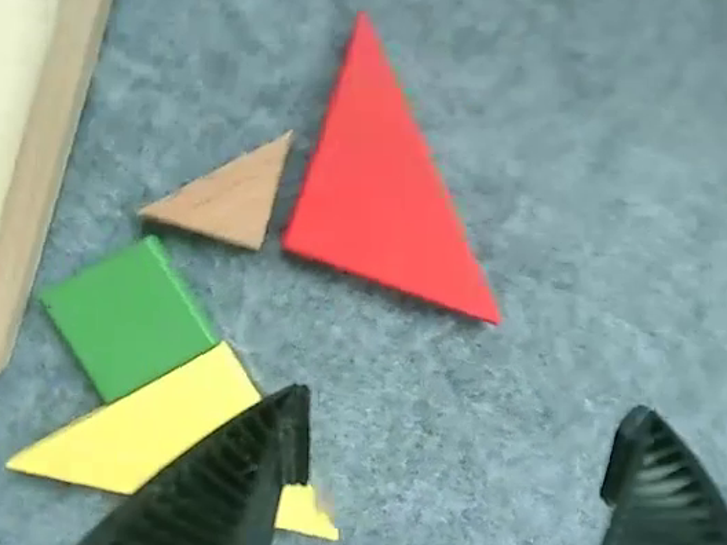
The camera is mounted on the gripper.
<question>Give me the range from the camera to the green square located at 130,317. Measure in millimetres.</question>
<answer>I'd say 168 millimetres.</answer>
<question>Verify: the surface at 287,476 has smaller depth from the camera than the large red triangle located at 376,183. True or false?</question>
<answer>true</answer>
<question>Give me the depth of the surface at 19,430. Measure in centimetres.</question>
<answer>That's 17.4 centimetres.</answer>
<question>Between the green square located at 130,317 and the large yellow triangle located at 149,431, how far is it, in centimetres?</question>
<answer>approx 3.2 centimetres</answer>
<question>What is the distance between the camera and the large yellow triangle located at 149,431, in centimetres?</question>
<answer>The large yellow triangle located at 149,431 sits about 17.0 centimetres away.</answer>
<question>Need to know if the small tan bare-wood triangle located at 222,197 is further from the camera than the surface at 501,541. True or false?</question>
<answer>false</answer>
